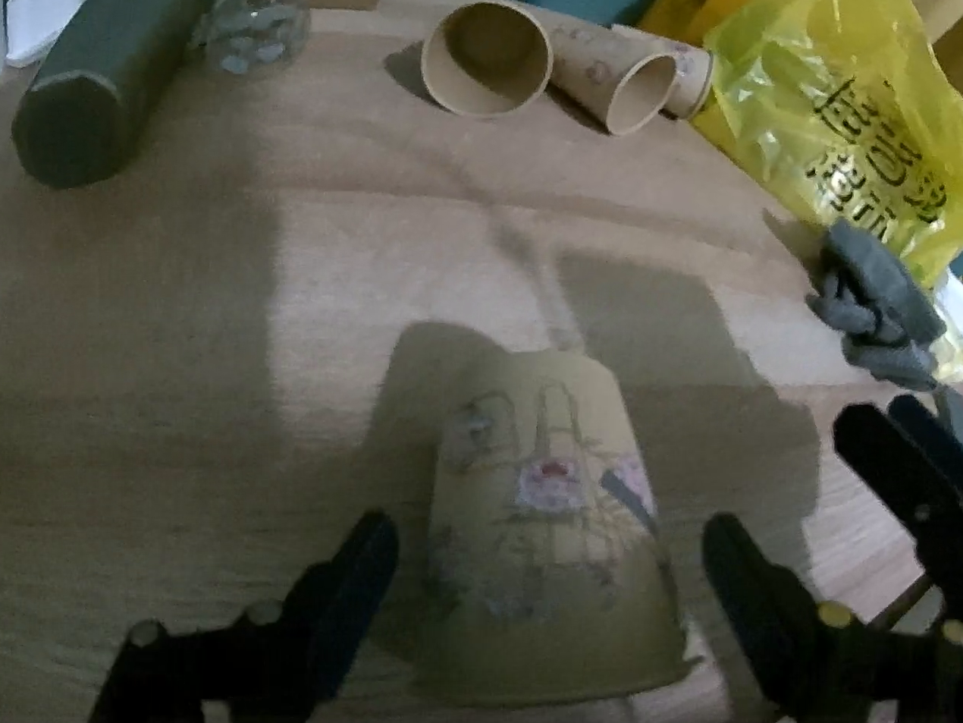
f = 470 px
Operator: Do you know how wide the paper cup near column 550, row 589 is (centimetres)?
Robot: 5.2 centimetres
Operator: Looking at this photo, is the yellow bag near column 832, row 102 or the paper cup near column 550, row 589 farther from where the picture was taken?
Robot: the yellow bag
